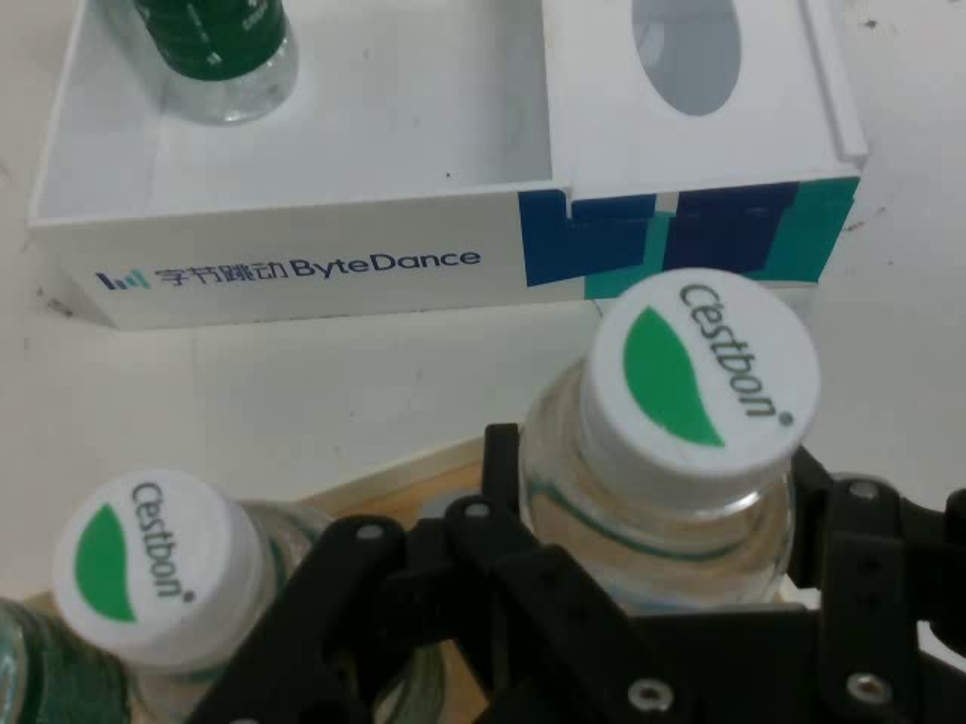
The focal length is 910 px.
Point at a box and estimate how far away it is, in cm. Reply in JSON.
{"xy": [468, 151], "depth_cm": 43.3}
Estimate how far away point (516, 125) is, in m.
0.437
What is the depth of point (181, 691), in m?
0.166
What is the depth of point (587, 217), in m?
0.340
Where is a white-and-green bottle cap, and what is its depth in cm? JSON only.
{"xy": [159, 561], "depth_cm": 15.3}
